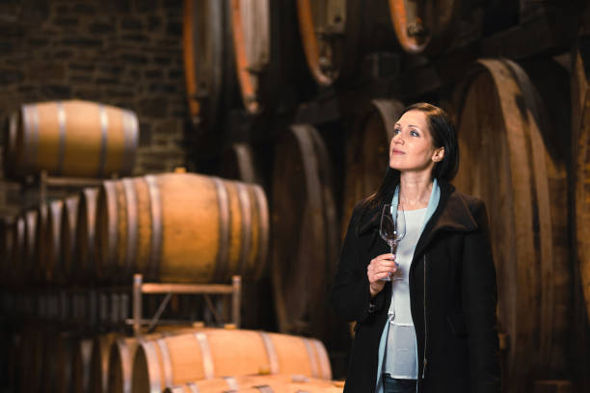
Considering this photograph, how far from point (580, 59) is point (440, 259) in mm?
2046

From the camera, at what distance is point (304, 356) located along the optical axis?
19.5 feet

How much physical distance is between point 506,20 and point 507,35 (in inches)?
21.3

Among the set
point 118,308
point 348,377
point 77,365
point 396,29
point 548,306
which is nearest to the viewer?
point 348,377

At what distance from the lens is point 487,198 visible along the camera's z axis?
5754mm

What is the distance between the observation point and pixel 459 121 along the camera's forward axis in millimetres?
6005

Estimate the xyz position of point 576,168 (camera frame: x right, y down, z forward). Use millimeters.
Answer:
(926, -93, 4821)

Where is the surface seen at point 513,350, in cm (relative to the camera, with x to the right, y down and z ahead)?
(78, 55, 521)

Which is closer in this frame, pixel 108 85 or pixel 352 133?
pixel 352 133

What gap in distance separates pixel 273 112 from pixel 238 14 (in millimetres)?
913

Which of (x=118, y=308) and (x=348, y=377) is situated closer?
(x=348, y=377)

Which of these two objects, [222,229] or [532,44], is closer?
[532,44]

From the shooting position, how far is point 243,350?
5.81 meters

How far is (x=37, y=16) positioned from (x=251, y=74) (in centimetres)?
507

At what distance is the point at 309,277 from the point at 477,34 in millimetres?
2395

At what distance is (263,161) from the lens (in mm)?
11049

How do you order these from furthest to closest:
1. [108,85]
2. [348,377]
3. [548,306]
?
[108,85], [548,306], [348,377]

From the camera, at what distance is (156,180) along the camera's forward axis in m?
7.62

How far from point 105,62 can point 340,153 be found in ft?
19.9

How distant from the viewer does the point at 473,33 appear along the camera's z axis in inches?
258

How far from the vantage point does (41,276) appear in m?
10.2

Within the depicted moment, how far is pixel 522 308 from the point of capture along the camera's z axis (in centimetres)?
518

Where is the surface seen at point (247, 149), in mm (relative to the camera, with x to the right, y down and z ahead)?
(-350, -343, 10769)
